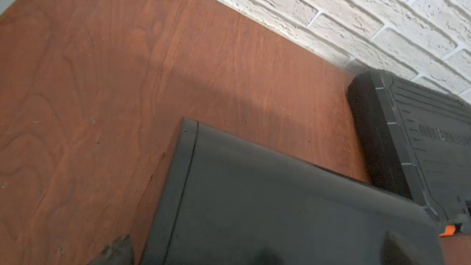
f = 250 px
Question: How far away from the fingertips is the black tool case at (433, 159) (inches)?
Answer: 17.2 in.

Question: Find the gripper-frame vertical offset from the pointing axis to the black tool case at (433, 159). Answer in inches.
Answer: Down: 7.3 in.

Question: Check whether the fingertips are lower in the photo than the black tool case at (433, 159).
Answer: Yes.

